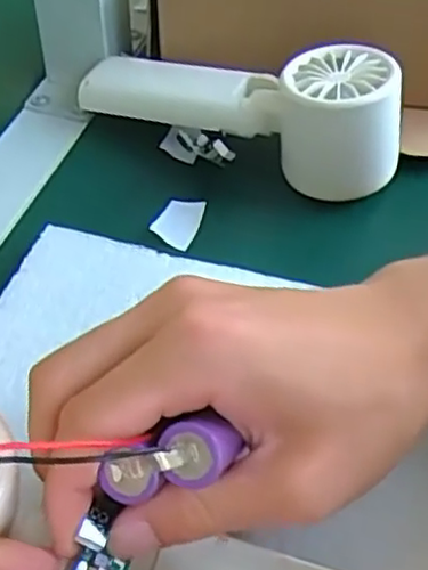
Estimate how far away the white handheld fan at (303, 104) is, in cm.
38.3
